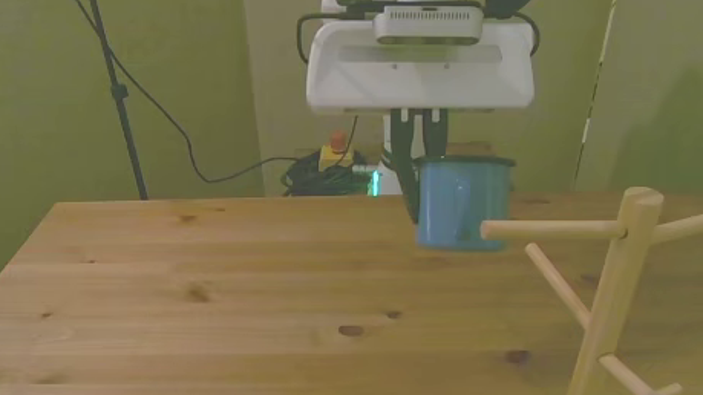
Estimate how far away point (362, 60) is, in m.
0.525
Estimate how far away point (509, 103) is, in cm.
53.5
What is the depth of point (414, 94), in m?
0.523
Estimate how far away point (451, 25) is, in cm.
53.4
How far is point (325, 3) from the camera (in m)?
0.518
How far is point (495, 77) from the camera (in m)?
0.523
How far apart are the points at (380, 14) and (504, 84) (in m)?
0.123
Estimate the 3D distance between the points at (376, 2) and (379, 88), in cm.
7.1
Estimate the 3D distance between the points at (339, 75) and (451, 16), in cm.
11.3
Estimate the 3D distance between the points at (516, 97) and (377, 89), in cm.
12.1
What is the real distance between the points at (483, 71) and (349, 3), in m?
0.129
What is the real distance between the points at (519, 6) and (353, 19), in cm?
20.8
